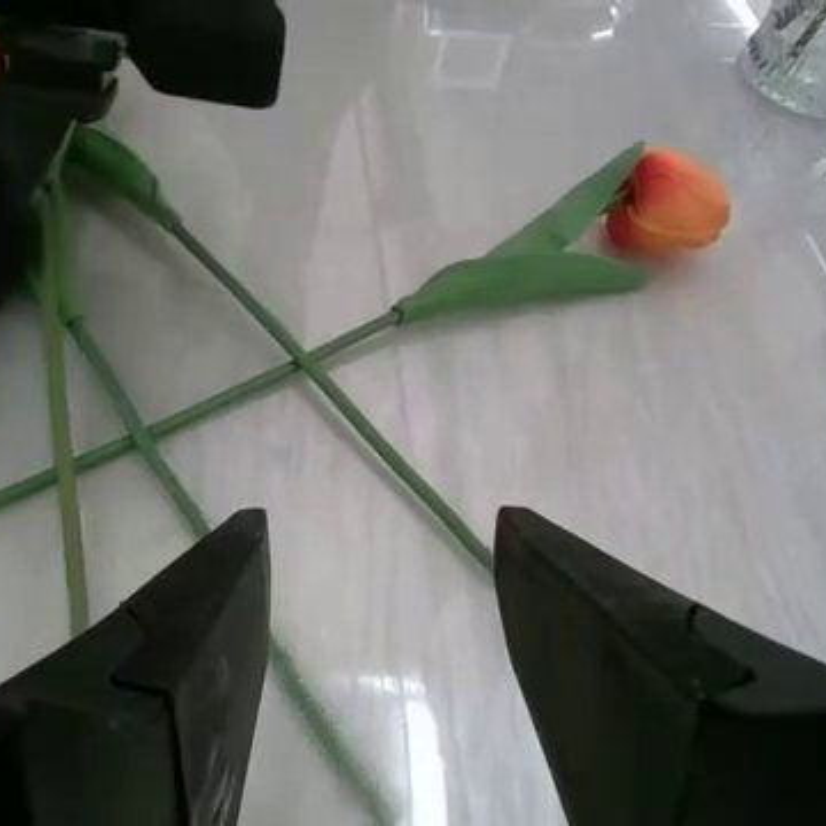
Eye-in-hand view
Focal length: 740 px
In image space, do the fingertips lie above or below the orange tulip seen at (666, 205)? below
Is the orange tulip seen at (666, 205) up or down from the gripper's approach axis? up
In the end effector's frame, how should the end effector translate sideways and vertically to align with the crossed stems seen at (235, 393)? 1.5 inches left / 0.9 inches down
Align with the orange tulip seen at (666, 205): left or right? right
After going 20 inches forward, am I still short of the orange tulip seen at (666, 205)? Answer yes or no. no
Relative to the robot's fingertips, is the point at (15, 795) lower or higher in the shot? lower
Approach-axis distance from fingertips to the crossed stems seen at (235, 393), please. 5.2 inches
